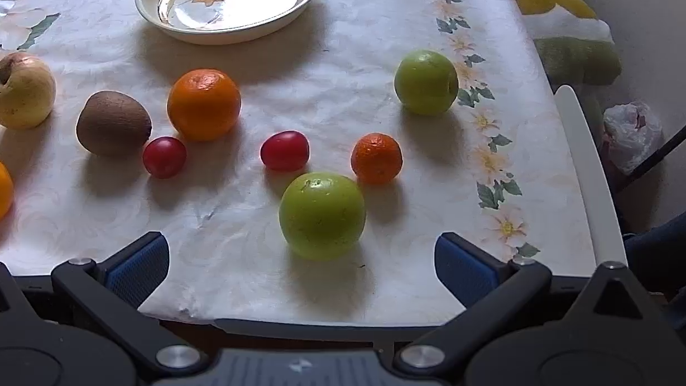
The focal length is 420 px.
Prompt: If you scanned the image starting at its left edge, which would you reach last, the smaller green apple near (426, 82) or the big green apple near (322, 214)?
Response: the smaller green apple

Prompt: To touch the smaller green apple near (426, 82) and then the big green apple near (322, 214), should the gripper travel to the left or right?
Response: left

